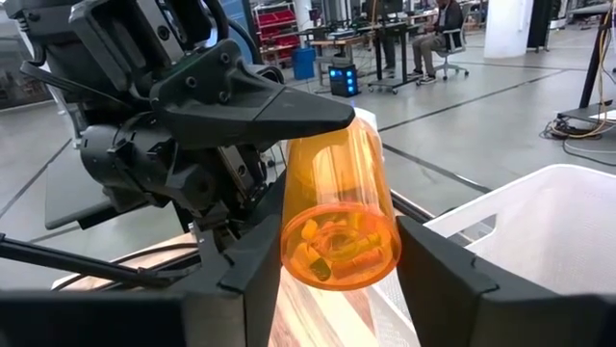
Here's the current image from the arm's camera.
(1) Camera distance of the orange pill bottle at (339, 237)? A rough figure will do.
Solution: 10 centimetres
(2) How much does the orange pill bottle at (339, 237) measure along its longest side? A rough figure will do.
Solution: 6 centimetres
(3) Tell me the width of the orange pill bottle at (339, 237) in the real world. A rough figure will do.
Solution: 4 centimetres
